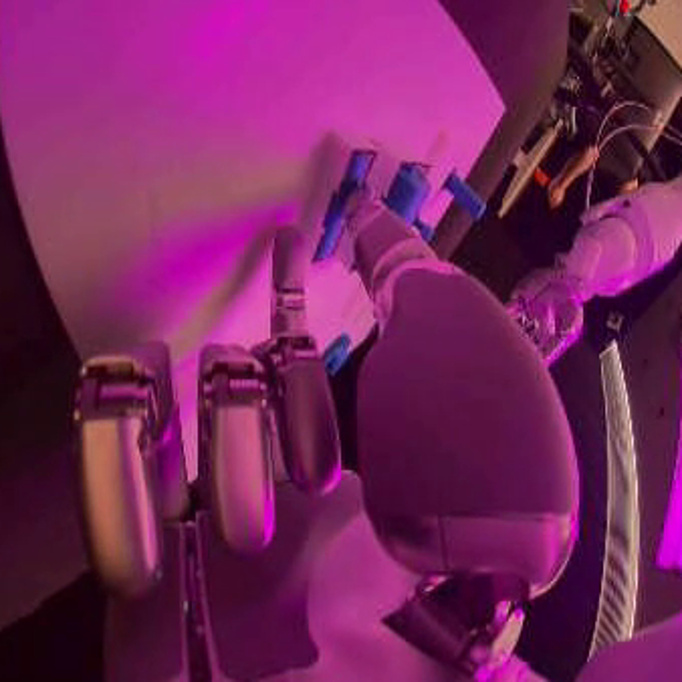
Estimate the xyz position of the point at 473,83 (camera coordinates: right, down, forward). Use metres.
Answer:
(0.100, -0.151, 0.152)

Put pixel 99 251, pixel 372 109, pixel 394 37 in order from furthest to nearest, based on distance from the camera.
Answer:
1. pixel 372 109
2. pixel 394 37
3. pixel 99 251

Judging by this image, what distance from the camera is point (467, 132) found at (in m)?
0.202

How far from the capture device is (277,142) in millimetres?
87

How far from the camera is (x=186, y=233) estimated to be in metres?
0.084

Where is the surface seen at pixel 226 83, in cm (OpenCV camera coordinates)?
(-3.2, -5.8, 5.9)

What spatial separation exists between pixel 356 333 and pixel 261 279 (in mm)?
284

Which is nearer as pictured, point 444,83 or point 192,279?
point 192,279

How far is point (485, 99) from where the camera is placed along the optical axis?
18.4 centimetres

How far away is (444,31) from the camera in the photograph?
9.8 centimetres

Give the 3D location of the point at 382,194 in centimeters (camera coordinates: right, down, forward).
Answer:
(2.2, -6.1, 13.4)

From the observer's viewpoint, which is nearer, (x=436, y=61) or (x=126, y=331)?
(x=126, y=331)

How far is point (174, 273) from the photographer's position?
90 millimetres

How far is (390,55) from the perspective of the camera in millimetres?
91

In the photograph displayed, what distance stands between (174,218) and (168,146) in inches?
0.84

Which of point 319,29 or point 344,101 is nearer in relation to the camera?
point 319,29

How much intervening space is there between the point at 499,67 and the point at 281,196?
0.220 metres

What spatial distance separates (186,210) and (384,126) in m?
0.103

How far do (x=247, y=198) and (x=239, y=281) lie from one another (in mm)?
38

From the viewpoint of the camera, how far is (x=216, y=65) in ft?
0.175

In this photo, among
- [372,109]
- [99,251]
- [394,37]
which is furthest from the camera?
[372,109]

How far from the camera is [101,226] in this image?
0.057m
